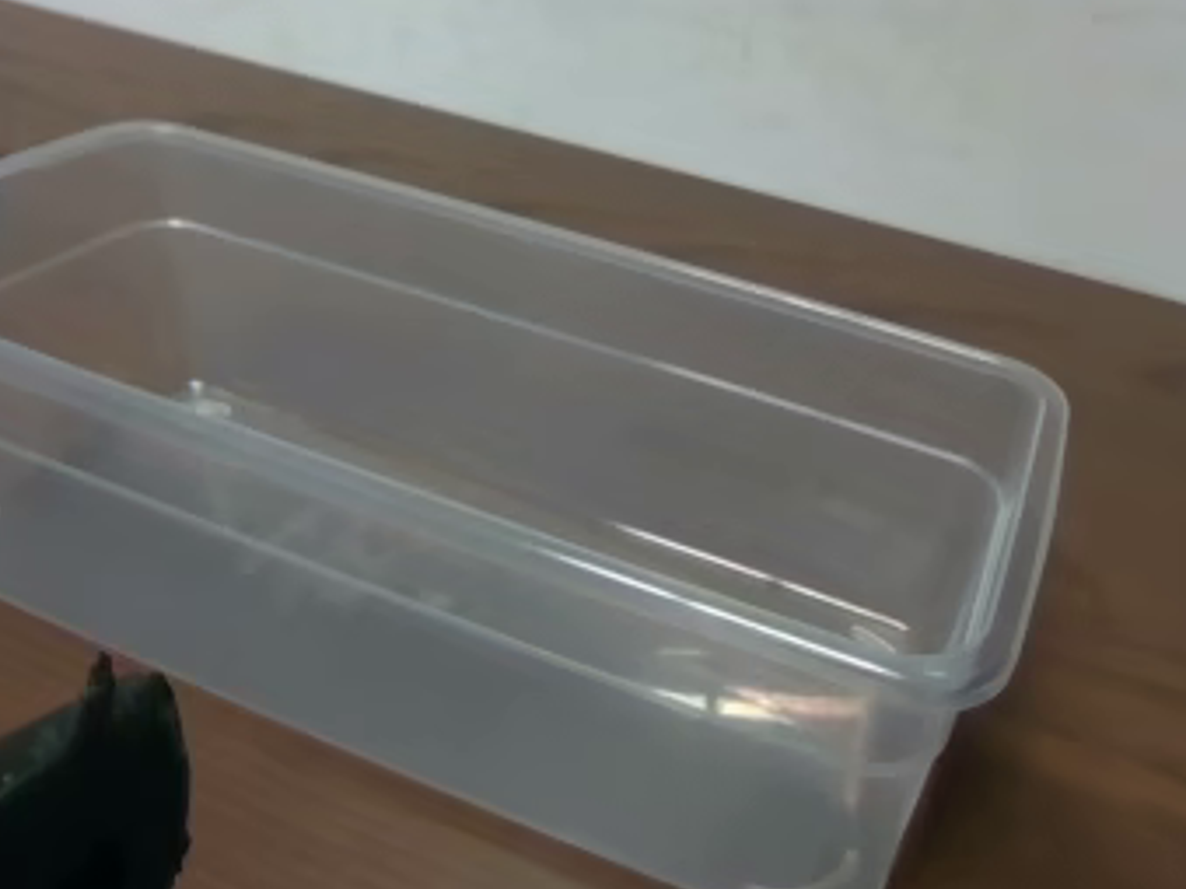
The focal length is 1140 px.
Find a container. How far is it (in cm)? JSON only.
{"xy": [260, 456], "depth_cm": 24.5}
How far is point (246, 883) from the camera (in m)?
0.255
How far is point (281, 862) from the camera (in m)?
0.261
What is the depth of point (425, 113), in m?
0.686
